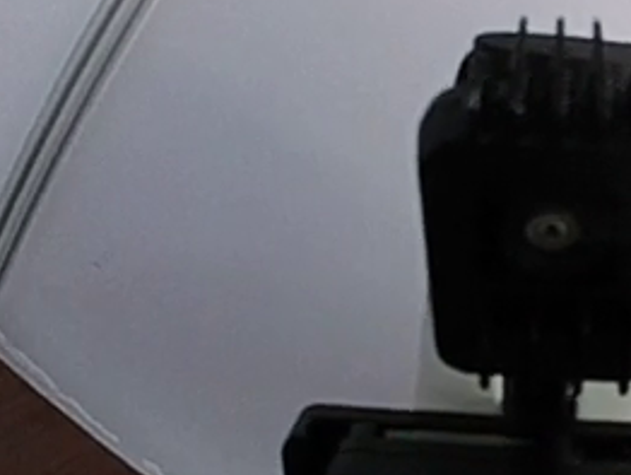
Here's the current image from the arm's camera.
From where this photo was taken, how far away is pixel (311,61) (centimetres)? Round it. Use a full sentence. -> The camera sees pixel (311,61) at a depth of 71 centimeters.
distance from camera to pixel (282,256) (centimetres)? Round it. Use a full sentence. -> The distance between the camera and pixel (282,256) comes out to 72 centimeters.
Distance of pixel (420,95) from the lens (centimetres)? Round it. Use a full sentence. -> The picture puts pixel (420,95) at a depth of 69 centimeters.
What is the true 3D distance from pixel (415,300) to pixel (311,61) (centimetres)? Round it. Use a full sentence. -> The 3D distance between pixel (415,300) and pixel (311,61) comes to 23 centimeters.
